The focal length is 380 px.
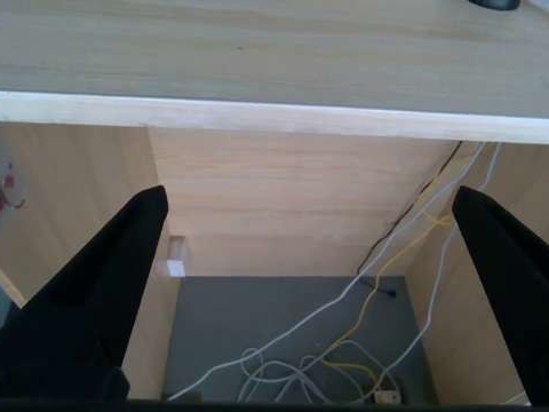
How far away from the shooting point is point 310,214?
100.1 cm

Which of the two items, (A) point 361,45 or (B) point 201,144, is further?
(B) point 201,144

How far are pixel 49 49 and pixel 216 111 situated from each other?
0.387ft

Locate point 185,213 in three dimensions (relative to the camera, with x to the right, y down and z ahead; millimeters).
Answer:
(-227, 22, 968)

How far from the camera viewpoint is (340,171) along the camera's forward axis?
0.897m

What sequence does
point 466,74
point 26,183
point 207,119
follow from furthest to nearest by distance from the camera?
point 26,183 > point 466,74 > point 207,119

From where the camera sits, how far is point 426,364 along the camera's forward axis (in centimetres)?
105.6

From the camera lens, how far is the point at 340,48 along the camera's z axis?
0.859 feet

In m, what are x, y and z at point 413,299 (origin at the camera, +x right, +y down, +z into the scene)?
(0.429, 0.291, 1.145)

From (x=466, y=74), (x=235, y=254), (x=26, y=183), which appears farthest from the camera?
(x=235, y=254)

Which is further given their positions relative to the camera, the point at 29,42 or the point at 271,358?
the point at 271,358

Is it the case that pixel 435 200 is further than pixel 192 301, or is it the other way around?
pixel 192 301

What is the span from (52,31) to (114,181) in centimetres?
36.5

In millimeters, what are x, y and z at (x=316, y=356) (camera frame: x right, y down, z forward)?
(117, 426, 1047)

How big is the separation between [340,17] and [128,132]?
1.562 feet

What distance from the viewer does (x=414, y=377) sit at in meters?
1.034

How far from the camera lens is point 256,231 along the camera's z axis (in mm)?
1041

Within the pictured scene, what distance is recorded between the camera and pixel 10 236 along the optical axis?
0.337 metres

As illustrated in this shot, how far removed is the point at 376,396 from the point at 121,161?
2.891 ft

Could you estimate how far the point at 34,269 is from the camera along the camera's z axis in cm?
37.5

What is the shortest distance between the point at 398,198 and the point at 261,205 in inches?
13.97

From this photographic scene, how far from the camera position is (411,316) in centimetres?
113.6

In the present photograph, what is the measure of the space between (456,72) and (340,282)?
999 millimetres
